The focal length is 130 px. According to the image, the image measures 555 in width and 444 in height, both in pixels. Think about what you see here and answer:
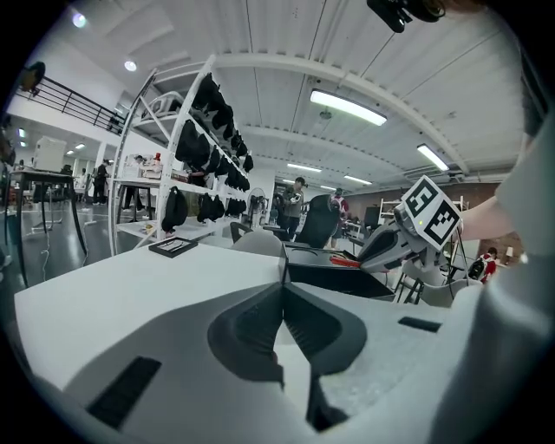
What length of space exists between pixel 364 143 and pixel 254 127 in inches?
107.99

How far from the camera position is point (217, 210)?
1.176m

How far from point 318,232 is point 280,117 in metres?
2.621

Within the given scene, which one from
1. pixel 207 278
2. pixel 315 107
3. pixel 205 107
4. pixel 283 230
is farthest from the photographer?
pixel 315 107

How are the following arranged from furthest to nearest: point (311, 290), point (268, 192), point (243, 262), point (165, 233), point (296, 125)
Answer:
point (268, 192), point (296, 125), point (165, 233), point (243, 262), point (311, 290)

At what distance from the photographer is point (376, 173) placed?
13.073 feet

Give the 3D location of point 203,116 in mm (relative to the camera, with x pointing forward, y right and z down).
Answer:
(836, -631, -854)

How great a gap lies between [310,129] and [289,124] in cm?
51.6

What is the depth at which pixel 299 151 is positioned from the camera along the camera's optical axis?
3.811 meters

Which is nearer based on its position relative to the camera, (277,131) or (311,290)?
(311,290)

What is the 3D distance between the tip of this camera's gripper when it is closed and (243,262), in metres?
0.347

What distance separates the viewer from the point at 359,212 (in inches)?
185.05

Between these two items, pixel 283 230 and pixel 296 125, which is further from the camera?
pixel 296 125

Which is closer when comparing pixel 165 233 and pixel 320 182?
pixel 165 233

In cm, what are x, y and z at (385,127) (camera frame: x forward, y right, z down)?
(184.4, 209.9, -180.2)

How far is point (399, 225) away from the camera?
19.0 centimetres

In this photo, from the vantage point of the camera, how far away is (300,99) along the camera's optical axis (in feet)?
5.772

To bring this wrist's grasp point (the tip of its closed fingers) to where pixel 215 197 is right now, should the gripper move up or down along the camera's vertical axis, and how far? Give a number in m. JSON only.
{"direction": "up", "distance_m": 0.263}

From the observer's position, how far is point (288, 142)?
337.8cm

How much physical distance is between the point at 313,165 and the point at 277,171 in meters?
1.314

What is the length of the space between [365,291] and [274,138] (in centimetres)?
372.7

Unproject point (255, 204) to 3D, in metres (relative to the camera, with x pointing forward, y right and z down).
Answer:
(4.213, -0.775, -0.479)

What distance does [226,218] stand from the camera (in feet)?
5.447

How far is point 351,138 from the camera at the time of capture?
102.75 inches

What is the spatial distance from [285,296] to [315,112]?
9.644ft

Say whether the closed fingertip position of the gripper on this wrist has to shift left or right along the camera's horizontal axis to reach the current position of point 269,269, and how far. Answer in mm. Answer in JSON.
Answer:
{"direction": "left", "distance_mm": 39}

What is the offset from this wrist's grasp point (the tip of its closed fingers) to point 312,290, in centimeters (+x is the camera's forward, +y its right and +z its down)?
(-2.2, 1.7, -0.1)
